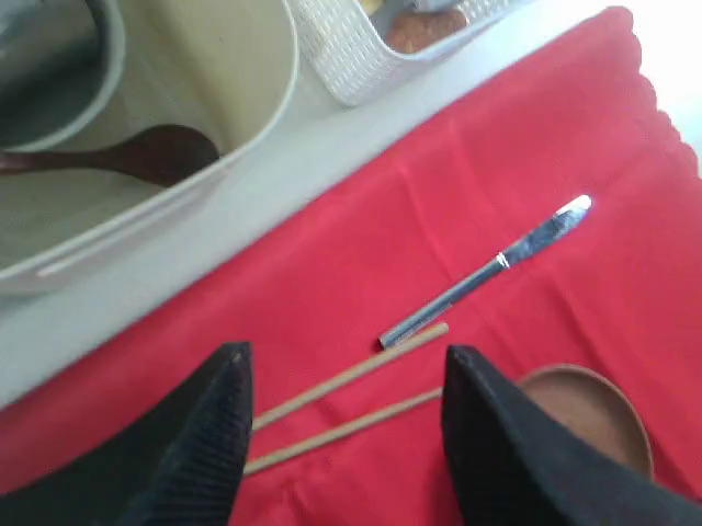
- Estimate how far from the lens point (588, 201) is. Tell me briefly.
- 42.7 cm or so.
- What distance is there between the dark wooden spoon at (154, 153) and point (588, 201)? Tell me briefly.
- Somewhere around 32.3 cm.
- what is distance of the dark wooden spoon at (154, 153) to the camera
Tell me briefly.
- 29.5 cm.
